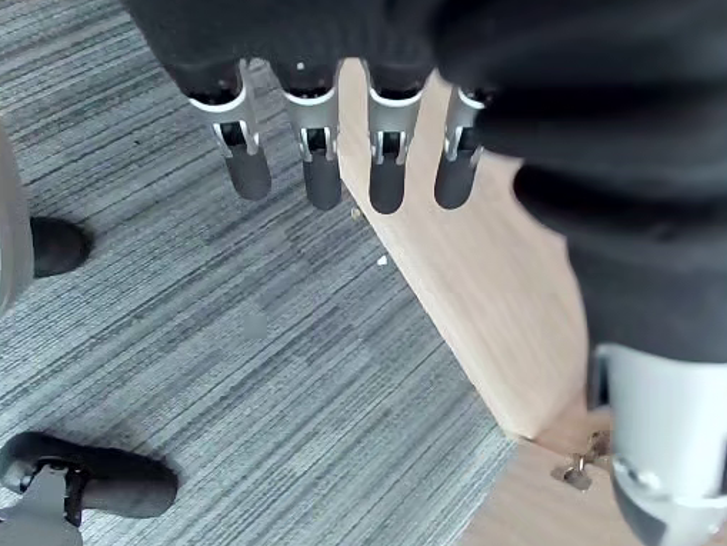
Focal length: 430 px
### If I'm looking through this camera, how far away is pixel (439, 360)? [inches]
approx. 27.4 inches

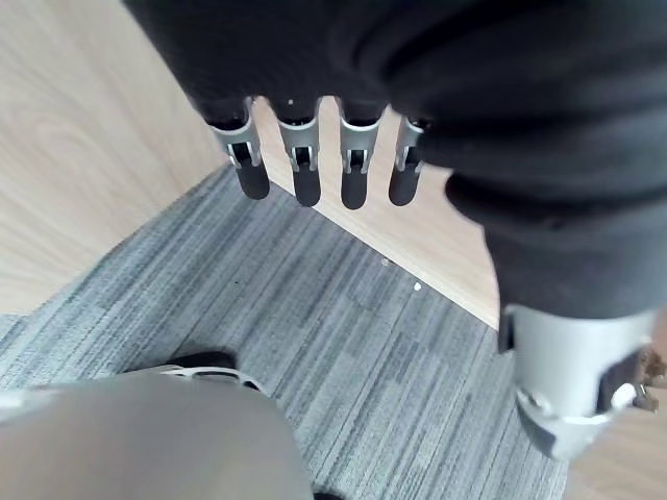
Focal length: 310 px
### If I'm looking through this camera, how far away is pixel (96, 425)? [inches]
approx. 6.9 inches

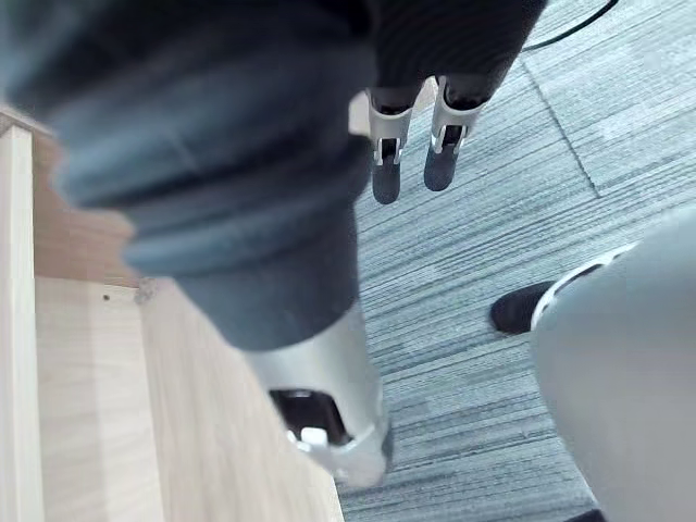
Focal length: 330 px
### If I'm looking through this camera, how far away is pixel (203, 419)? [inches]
approx. 25.1 inches

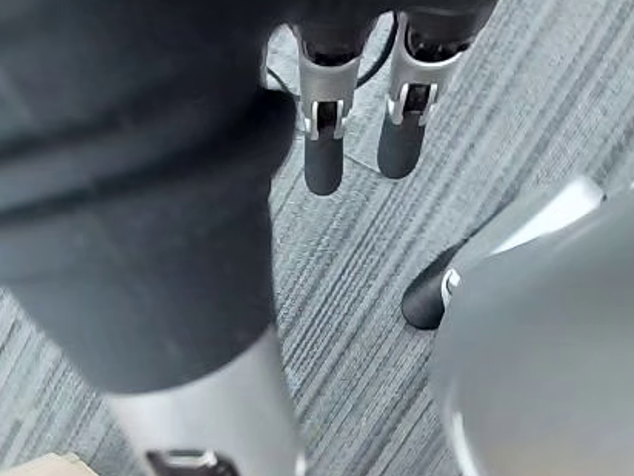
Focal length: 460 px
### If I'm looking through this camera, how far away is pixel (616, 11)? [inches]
approx. 22.5 inches

